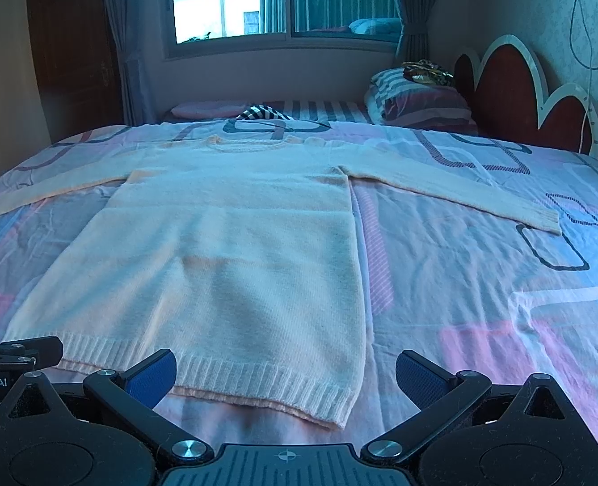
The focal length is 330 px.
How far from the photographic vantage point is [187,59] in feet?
6.46

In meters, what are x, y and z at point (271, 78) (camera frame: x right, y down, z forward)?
(-0.176, -1.119, 2.066)

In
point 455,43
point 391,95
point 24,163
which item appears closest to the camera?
point 24,163

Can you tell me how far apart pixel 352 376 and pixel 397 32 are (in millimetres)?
2571

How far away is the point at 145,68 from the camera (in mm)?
1945

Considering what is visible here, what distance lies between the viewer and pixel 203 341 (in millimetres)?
260

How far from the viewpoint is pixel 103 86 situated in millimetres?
1988

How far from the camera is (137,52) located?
182.6cm

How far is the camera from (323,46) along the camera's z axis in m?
1.95

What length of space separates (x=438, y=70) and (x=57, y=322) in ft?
6.44

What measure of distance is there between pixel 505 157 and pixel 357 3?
2162 mm

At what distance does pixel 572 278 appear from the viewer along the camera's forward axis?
1.075 ft

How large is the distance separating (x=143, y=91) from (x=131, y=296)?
7.284 feet

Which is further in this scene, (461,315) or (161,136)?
(161,136)

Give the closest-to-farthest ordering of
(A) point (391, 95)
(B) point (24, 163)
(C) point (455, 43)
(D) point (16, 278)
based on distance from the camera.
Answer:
(D) point (16, 278), (B) point (24, 163), (A) point (391, 95), (C) point (455, 43)

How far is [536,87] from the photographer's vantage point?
108.5 centimetres

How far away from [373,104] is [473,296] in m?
1.73

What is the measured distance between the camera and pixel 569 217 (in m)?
0.45

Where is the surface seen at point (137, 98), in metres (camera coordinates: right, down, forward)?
(-1.100, -1.032, 1.975)

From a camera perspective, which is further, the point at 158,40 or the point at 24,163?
the point at 158,40

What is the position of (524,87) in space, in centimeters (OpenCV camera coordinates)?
(105.2, -75.3, 118.1)

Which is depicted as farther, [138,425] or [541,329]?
[541,329]

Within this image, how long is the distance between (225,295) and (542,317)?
331 mm
